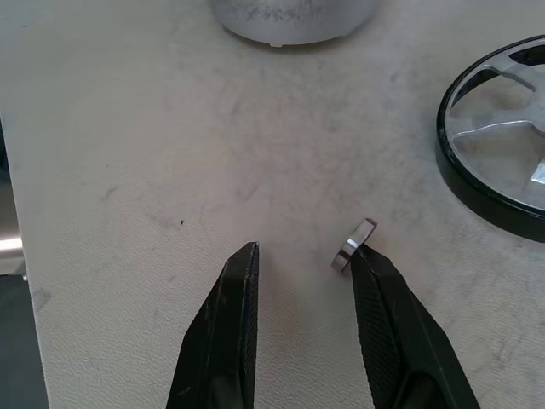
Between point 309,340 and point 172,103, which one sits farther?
point 172,103

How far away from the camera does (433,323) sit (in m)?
0.066

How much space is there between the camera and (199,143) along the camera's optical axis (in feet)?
0.443

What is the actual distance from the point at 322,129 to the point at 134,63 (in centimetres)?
9.7

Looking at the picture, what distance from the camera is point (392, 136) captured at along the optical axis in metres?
0.130

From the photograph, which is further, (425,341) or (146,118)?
(146,118)

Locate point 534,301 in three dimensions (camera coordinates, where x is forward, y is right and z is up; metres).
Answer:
(0.099, 0.079, -0.029)

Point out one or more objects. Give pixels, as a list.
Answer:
- tiny ring (353, 245)

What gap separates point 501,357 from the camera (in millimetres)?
92

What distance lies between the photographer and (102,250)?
0.380 feet

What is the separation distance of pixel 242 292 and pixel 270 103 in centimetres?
9.3

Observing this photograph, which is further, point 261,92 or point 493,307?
point 261,92

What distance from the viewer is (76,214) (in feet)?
0.404

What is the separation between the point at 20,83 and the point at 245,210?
0.427ft

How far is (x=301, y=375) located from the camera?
93 millimetres

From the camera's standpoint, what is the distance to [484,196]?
0.099 metres

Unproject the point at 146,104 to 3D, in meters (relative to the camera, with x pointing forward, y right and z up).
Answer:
(0.147, -0.054, 0.043)

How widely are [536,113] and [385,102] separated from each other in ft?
0.169
